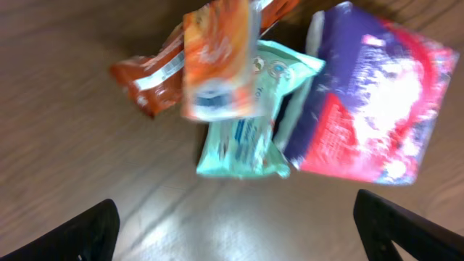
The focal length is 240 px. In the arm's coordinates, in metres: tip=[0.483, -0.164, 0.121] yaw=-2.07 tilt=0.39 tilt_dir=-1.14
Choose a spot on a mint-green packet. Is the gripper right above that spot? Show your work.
Mint-green packet: at (241, 155)
Going straight down, the gripper lands at: (199, 156)
Gap right in the image ≈ 0.031 m
Gap up in the image ≈ 0.003 m
Image right, in the arm's axes = (cos(yaw), sin(yaw)) = (cos(-2.07), sin(-2.07)) = (-0.479, -0.878)
Image up, in the arm's axes = (-sin(yaw), cos(yaw)) = (0.878, -0.479)
Move = gap right × image right + gap up × image up = 0.031 × (-0.479, -0.878) + 0.003 × (0.878, -0.479) = (-0.012, -0.029) m
Goal = tip + move = (0.483, -0.164) + (-0.012, -0.029) = (0.471, -0.193) m
Distance to move = √((-0.012)² + (-0.029)²) = 0.031 m
Lined up (within 0.02 m)? 0.031 ≥ 0.02, so no
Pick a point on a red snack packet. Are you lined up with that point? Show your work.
Red snack packet: at (148, 75)
Going straight down, the gripper lands at: (199, 156)
Gap right in the image ≈ -0.036 m
Gap up in the image ≈ 0.064 m
Image right, in the arm's axes = (cos(yaw), sin(yaw)) = (cos(-2.07), sin(-2.07)) = (-0.479, -0.878)
Image up, in the arm's axes = (-sin(yaw), cos(yaw)) = (0.878, -0.479)
Move = gap right × image right + gap up × image up = -0.036 × (-0.479, -0.878) + 0.064 × (0.878, -0.479) = (0.073, 0.001) m
Goal = tip + move = (0.483, -0.164) + (0.073, 0.001) = (0.556, -0.163) m
Distance to move = √(0.073² + 0.001²) = 0.073 m
Lined up (within 0.02 m)? 0.073 ≥ 0.02, so no
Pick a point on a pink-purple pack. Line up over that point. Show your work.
Pink-purple pack: at (358, 137)
Going straight down, the gripper lands at: (199, 156)
Gap right in the image ≈ 0.120 m
Gap up in the image ≈ 0.018 m
Image right, in the arm's axes = (cos(yaw), sin(yaw)) = (cos(-2.07), sin(-2.07)) = (-0.479, -0.878)
Image up, in the arm's axes = (-sin(yaw), cos(yaw)) = (0.878, -0.479)
Move = gap right × image right + gap up × image up = 0.120 × (-0.479, -0.878) + 0.018 × (0.878, -0.479) = (-0.042, -0.114) m
Goal = tip + move = (0.483, -0.164) + (-0.042, -0.114) = (0.441, -0.278) m
Distance to move = √((-0.042)² + (-0.114)²) = 0.121 m
Lined up before moving (within 0.02 m)? 0.121 ≥ 0.02, so no
